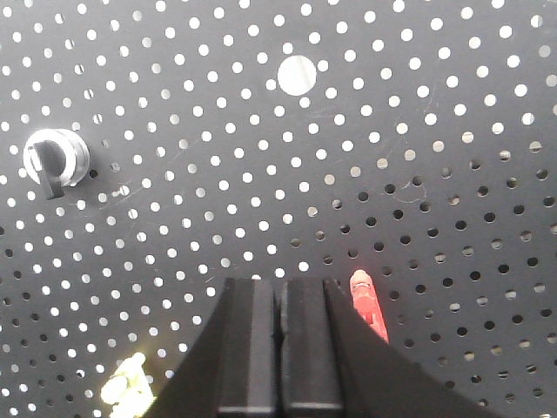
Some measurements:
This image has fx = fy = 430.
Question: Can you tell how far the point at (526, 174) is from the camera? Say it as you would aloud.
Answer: twenty-four centimetres

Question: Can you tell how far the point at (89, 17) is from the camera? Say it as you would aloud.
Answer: twenty-seven centimetres

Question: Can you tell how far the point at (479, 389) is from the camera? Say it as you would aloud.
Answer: twenty-seven centimetres

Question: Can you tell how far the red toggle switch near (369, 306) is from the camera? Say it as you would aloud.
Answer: twenty-three centimetres

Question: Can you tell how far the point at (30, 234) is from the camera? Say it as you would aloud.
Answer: thirty centimetres

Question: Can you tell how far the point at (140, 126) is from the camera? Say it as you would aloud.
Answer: twenty-seven centimetres

